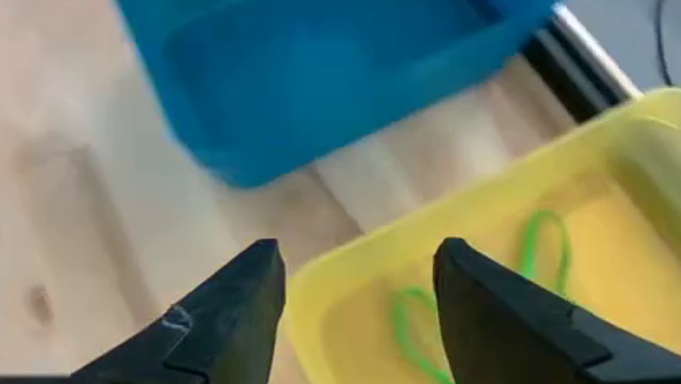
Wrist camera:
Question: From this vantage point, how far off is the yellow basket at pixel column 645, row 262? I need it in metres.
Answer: 0.252 metres

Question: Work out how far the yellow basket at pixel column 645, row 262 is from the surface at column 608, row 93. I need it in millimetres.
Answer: 82 millimetres

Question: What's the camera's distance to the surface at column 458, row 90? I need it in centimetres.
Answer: 27.7 centimetres

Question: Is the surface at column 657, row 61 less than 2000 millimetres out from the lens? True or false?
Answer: True

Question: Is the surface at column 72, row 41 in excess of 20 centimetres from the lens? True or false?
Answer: True

